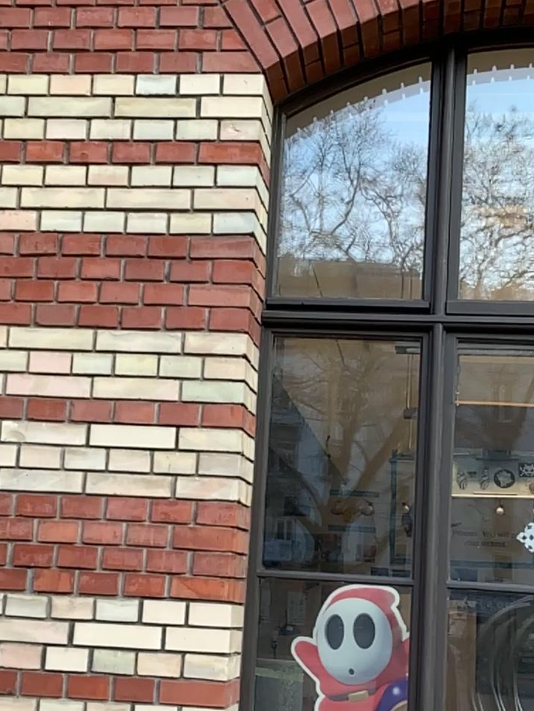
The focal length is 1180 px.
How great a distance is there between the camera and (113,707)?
3.21m

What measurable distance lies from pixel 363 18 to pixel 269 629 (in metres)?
1.85

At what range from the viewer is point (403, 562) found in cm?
346

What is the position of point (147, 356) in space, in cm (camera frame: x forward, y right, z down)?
(339, -34, 1)

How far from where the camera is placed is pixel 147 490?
3318mm

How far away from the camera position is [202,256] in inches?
135

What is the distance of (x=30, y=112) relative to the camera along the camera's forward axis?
3.59m

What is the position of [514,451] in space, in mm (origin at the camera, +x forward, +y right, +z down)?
(3497, 736, 286)

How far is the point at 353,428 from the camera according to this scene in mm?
3564

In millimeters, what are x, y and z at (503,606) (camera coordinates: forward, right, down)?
(3420, 690, 736)

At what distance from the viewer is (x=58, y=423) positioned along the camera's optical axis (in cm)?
339

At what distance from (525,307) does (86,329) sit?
1305 mm

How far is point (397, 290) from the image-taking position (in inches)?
142

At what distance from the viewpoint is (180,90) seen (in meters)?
3.54
